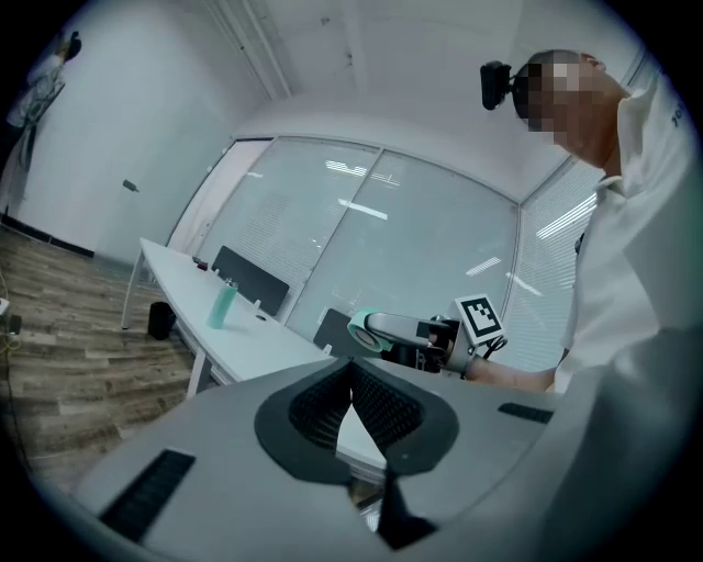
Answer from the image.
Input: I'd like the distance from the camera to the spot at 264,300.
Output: 107.8 centimeters.
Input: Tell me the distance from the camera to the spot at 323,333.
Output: 97.3 centimeters.
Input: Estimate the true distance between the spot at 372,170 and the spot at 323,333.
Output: 130.1 centimeters.
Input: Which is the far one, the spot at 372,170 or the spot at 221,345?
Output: The spot at 372,170.
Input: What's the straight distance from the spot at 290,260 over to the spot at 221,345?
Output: 76.3 centimeters.
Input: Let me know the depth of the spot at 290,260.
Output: 114.2 centimeters.
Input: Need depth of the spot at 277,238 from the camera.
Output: 120.0 centimeters.
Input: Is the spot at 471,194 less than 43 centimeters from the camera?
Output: No.
